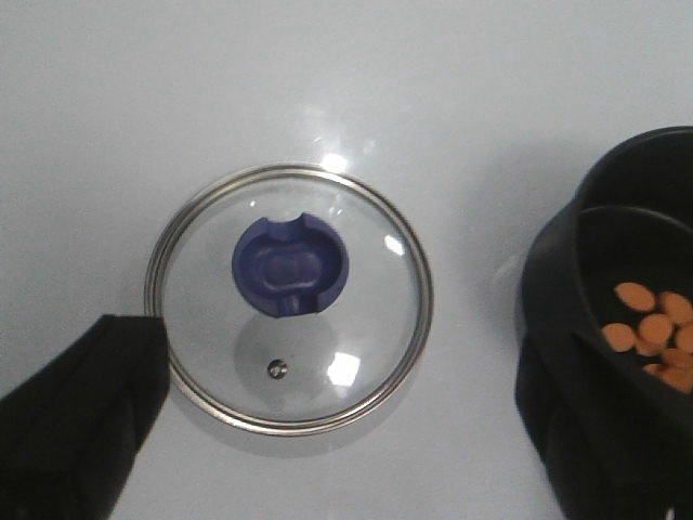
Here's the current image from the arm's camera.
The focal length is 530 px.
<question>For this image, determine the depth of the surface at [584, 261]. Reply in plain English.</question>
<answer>In this image, the depth of the surface at [584, 261] is roughly 34.6 cm.</answer>
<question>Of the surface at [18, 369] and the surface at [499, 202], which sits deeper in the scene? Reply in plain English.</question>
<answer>Out of the surface at [18, 369] and the surface at [499, 202], the one further from the camera is the surface at [499, 202].</answer>
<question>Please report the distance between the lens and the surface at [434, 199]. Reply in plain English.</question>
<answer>The surface at [434, 199] lies at roughly 36.0 cm from the camera.</answer>
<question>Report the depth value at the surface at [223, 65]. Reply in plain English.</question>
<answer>Looking through the camera, the surface at [223, 65] is about 39.1 cm away.</answer>
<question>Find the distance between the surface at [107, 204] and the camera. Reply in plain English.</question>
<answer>The surface at [107, 204] lies at roughly 34.2 cm from the camera.</answer>
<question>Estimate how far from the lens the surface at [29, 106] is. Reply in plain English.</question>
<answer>The z-distance from the camera to the surface at [29, 106] is 36.6 cm.</answer>
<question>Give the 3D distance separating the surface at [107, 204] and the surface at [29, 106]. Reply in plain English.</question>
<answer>Taking depth into account, the surface at [107, 204] and the surface at [29, 106] are 9.6 cm apart.</answer>
